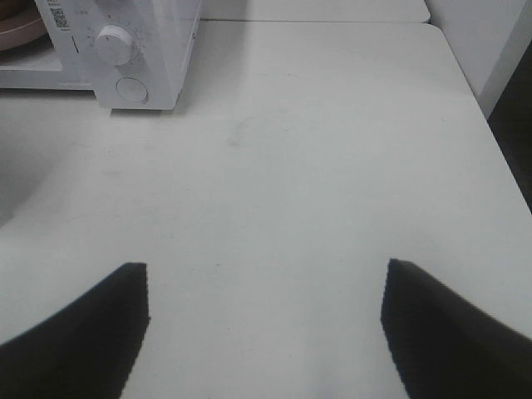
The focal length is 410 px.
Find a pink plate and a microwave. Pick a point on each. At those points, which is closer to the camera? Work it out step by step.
Pink plate: pixel (16, 32), depth ≈ 50.8 cm
Microwave: pixel (159, 41), depth ≈ 44.3 cm
Comparison: 44.3 < 50.8
Answer: microwave
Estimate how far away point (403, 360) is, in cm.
10.8
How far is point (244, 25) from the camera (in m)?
0.680
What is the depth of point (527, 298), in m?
0.374
